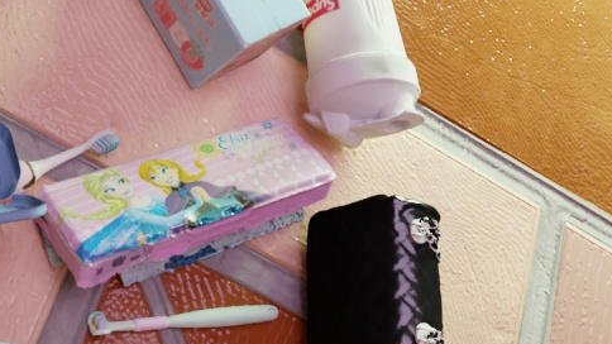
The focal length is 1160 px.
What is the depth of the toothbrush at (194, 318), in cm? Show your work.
Edge pixels: (86, 324), (277, 315)
True span parallel to the image plane ≈ 14.2 cm
Span in pixels = √((277 - 86)² + (324 - 315)²) = 191 px
Depth = focal length · true span / span in pixels = 1160 · 14.2 / 191 = 86.2 cm
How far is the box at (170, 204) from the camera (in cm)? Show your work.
Edge pixels: (50, 244), (329, 163)
True span parallel to the image plane ≈ 22.2 cm
Span in pixels = √((329 - 50)² + (244 - 163)²) = 291 px
Depth = focal length · true span / span in pixels = 1160 · 22.2 / 291 = 88.5 cm
